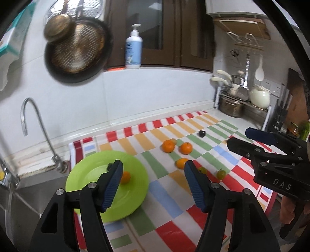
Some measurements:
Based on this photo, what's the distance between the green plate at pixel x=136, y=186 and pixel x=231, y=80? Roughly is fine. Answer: 81 cm
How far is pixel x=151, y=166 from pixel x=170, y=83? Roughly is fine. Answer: 37 cm
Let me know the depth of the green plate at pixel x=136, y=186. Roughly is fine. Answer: 26 cm
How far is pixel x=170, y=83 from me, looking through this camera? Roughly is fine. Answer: 51 cm
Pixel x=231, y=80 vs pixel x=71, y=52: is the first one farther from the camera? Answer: yes
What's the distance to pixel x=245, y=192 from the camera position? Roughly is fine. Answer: 6 cm
